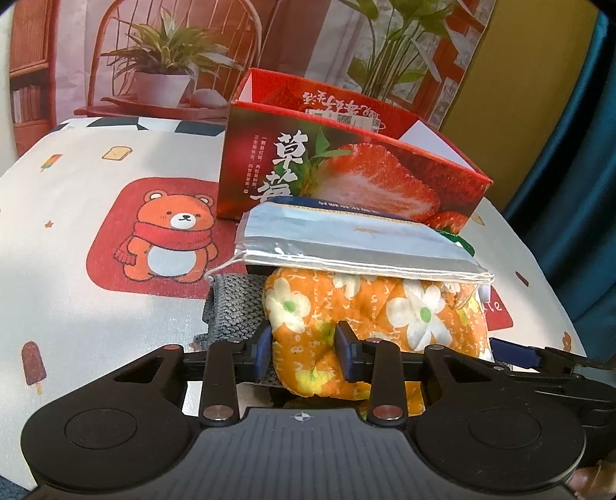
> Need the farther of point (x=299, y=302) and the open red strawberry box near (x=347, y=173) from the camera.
the open red strawberry box near (x=347, y=173)
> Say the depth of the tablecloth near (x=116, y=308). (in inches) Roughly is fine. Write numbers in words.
seven inches
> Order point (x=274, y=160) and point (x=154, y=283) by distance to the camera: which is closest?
point (x=154, y=283)
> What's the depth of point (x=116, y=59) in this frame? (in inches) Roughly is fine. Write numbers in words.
seventeen inches
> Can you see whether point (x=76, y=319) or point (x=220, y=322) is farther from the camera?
point (x=76, y=319)
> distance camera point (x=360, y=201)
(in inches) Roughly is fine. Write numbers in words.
eleven inches
